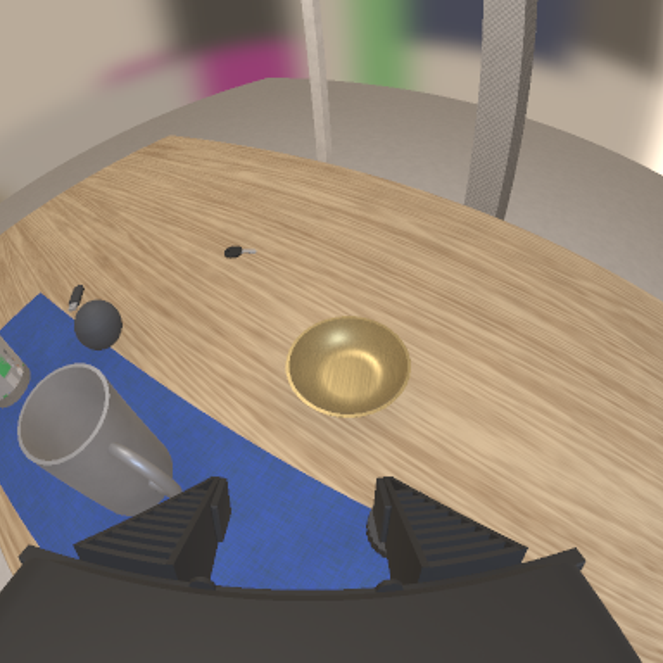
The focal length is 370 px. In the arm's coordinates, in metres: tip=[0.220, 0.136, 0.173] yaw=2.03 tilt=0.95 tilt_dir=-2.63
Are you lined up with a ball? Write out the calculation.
Ball: at (97, 325)
Spot straight below the gripper: (322, 557)
Error right in the picture ≈ -0.226 m
Error up in the picture ≈ 0.201 m
Picture right, in the arm's axes = (cos(yaw), sin(yaw)) = (cos(2.03), sin(2.03)) = (-0.443, 0.896)
Picture up, in the arm's axes = (-sin(yaw), cos(yaw)) = (-0.896, -0.443)
Move = error right × picture right + error up × picture up = -0.226 × (-0.443, 0.896) + 0.201 × (-0.896, -0.443) = (-0.080, -0.292) m
Goal = tip + move = (0.220, 0.136) + (-0.080, -0.292) = (0.140, -0.156) m
Length of the move = √((-0.080)² + (-0.292)²) = 0.303 m
Lined up (within 0.02 m)? 0.303 ≥ 0.02, so no
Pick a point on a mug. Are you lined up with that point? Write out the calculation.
Mug: at (94, 467)
Spot straight below the gripper: (322, 557)
Error right in the picture ≈ -0.137 m
Error up in the picture ≈ 0.033 m
Picture right, in the arm's axes = (cos(yaw), sin(yaw)) = (cos(2.03), sin(2.03)) = (-0.443, 0.896)
Picture up, in the arm's axes = (-sin(yaw), cos(yaw)) = (-0.896, -0.443)
Move = error right × picture right + error up × picture up = -0.137 × (-0.443, 0.896) + 0.033 × (-0.896, -0.443) = (0.031, -0.137) m
Goal = tip + move = (0.220, 0.136) + (0.031, -0.137) = (0.251, -0.001) m
Length of the move = √(0.031² + (-0.137)²) = 0.140 m
Lined up (within 0.02 m)? 0.140 ≥ 0.02, so no
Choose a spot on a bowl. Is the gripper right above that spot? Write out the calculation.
Bowl: at (347, 366)
Spot straight below the gripper: (322, 557)
Error right in the picture ≈ 0.026 m
Error up in the picture ≈ 0.168 m
Picture right, in the arm's axes = (cos(yaw), sin(yaw)) = (cos(2.03), sin(2.03)) = (-0.443, 0.896)
Picture up, in the arm's axes = (-sin(yaw), cos(yaw)) = (-0.896, -0.443)
Move = error right × picture right + error up × picture up = 0.026 × (-0.443, 0.896) + 0.168 × (-0.896, -0.443) = (-0.162, -0.051) m
Goal = tip + move = (0.220, 0.136) + (-0.162, -0.051) = (0.058, 0.085) m
Length of the move = √((-0.162)² + (-0.051)²) = 0.170 m
Lined up (within 0.02 m)? 0.170 ≥ 0.02, so no
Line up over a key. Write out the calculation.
Key: at (237, 252)
Spot straight below the gripper: (322, 557)
Error right in the picture ≈ -0.102 m
Error up in the picture ≈ 0.360 m
Picture right, in the arm's axes = (cos(yaw), sin(yaw)) = (cos(2.03), sin(2.03)) = (-0.443, 0.896)
Picture up, in the arm's axes = (-sin(yaw), cos(yaw)) = (-0.896, -0.443)
Move = error right × picture right + error up × picture up = -0.102 × (-0.443, 0.896) + 0.360 × (-0.896, -0.443) = (-0.277, -0.251) m
Goal = tip + move = (0.220, 0.136) + (-0.277, -0.251) = (-0.057, -0.115) m
Length of the move = √((-0.277)² + (-0.251)²) = 0.374 m
Lined up before moving (within 0.02 m)? 0.374 ≥ 0.02, so no
